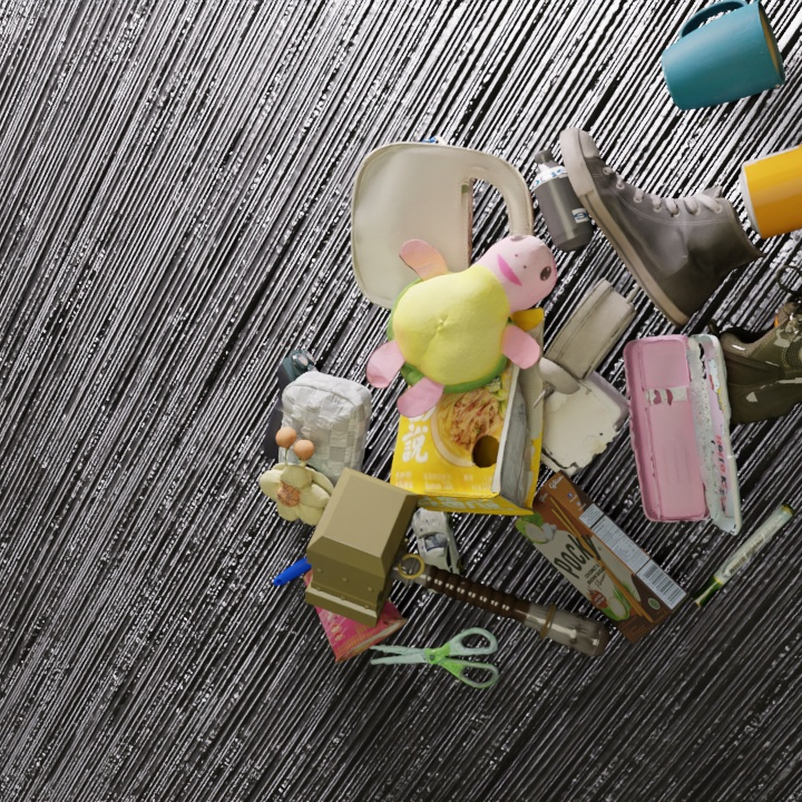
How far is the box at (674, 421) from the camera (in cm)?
106.0
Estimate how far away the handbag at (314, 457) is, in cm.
119.3
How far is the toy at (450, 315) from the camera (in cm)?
107.2
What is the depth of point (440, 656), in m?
1.216
